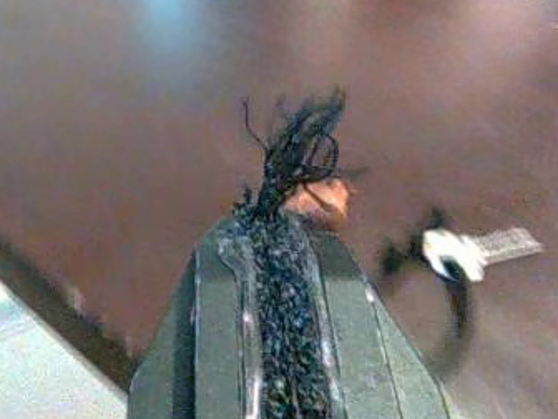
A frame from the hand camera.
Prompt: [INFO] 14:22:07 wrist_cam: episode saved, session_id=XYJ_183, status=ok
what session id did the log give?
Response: XYJ_183

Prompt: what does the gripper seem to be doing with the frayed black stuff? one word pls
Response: holding

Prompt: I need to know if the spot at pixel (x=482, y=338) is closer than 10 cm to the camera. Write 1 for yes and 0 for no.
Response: 0

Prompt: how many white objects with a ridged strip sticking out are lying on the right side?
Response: one

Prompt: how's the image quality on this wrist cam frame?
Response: blurry and grainy

